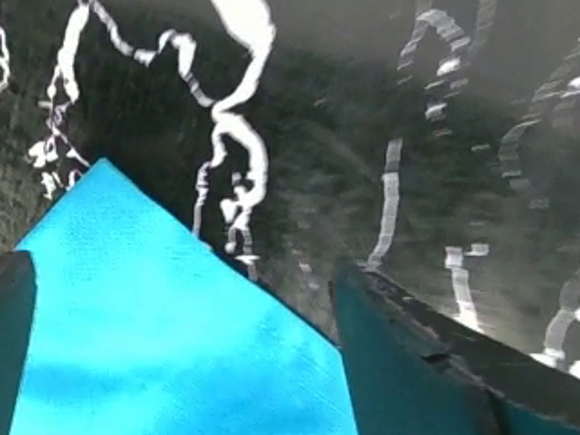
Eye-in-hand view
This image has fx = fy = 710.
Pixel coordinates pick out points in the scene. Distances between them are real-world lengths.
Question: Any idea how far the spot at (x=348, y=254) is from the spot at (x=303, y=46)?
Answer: 0.064 metres

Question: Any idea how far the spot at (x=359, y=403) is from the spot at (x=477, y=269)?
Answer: 0.110 metres

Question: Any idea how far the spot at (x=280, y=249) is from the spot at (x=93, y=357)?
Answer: 0.064 metres

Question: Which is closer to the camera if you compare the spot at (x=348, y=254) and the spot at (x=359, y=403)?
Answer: the spot at (x=359, y=403)

